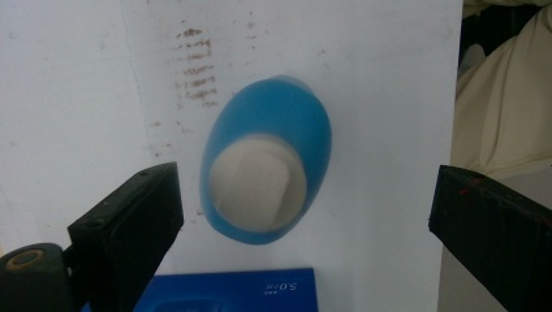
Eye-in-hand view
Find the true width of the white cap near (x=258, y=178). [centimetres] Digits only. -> 3.2
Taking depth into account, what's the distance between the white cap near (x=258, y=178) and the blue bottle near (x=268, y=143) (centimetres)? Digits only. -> 1.3
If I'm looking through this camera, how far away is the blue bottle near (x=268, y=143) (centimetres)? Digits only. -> 9.2
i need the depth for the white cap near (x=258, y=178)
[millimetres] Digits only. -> 86
